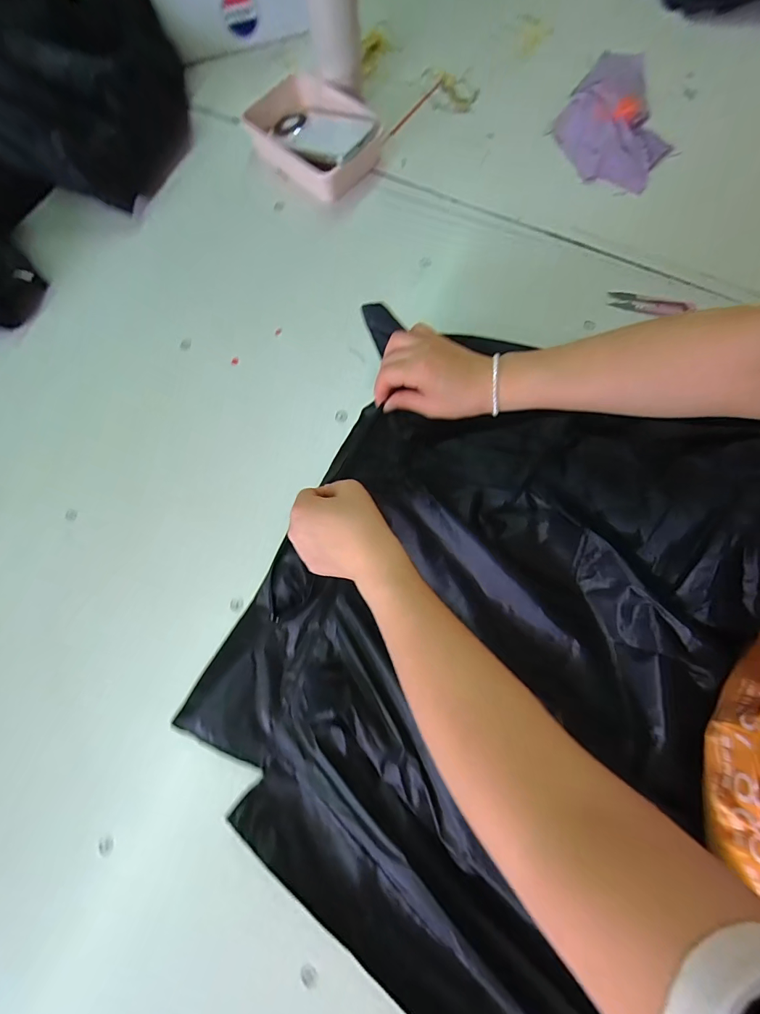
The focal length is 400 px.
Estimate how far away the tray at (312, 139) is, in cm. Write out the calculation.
Opposite edges: (271, 88), (362, 179)
True size ≈ 17.7 cm
Size in pixels = √((362 - 271)² + (179 - 88)²) = 129 px
Distance = focal length × true size / size in pixels = 400 × 17.7 / 129 = 54.9 cm
